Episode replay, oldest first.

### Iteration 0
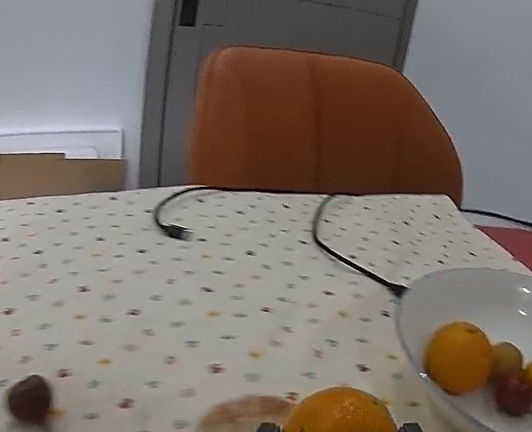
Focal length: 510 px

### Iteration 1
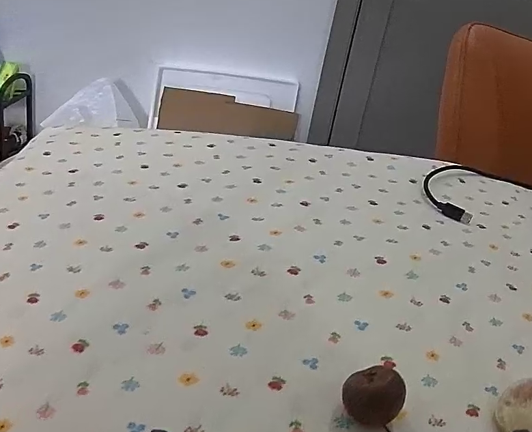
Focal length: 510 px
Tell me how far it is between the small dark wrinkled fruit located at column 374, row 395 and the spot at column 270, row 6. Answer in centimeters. 151.2 centimetres
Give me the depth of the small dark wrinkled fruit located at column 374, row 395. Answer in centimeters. 18.0 centimetres
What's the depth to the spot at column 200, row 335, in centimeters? 22.5 centimetres
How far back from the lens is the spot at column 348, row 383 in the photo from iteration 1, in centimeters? 18.6 centimetres
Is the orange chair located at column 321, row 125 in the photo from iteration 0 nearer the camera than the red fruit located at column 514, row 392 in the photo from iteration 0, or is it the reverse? The red fruit
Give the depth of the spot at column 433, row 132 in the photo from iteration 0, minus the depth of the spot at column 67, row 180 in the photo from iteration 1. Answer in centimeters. 42.0 centimetres
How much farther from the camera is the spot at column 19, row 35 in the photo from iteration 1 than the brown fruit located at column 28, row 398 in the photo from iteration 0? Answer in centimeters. 133.6 centimetres
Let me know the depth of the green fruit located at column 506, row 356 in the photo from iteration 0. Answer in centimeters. 26.3 centimetres
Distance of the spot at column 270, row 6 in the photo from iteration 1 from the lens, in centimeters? 150.5 centimetres
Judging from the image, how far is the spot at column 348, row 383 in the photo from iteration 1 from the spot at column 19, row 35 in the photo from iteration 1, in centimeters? 178.4 centimetres
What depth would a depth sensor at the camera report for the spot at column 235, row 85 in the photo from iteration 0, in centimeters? 61.9 centimetres
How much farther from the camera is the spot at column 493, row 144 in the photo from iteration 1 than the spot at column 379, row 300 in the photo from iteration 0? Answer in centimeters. 16.3 centimetres
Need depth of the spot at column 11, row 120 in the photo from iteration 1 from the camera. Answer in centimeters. 161.5 centimetres
